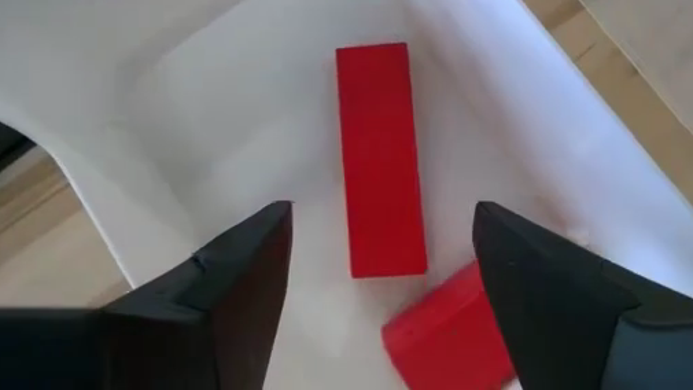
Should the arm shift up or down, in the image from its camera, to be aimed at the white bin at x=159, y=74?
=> Up.
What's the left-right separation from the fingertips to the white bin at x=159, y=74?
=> 9.6 cm to the left.
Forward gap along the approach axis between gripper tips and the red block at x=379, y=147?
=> Around 6.8 cm.
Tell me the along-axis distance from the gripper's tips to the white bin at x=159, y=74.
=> Around 10.0 cm.
